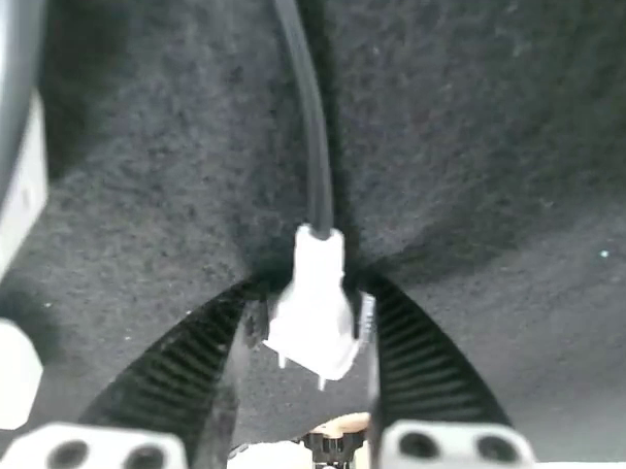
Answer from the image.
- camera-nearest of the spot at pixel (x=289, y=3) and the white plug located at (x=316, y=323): The spot at pixel (x=289, y=3).
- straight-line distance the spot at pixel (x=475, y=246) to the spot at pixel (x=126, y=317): 4 inches.
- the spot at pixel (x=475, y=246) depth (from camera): 4 inches.
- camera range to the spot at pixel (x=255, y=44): 3 inches.
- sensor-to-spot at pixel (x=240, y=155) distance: 3 inches.
